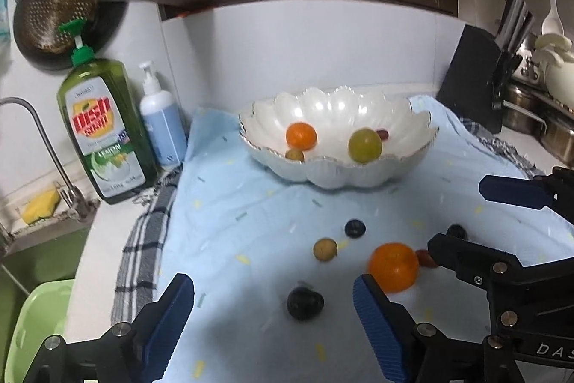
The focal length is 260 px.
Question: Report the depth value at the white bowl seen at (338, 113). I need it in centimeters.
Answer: Approx. 45.1 centimeters

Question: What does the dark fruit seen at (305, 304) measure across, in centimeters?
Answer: Approx. 2.9 centimeters

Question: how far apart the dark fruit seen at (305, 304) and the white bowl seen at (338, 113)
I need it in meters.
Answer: Approx. 0.370 meters

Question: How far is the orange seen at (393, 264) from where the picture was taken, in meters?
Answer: Approx. 0.195 meters

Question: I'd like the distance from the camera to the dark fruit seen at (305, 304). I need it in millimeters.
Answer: Approx. 194 millimeters

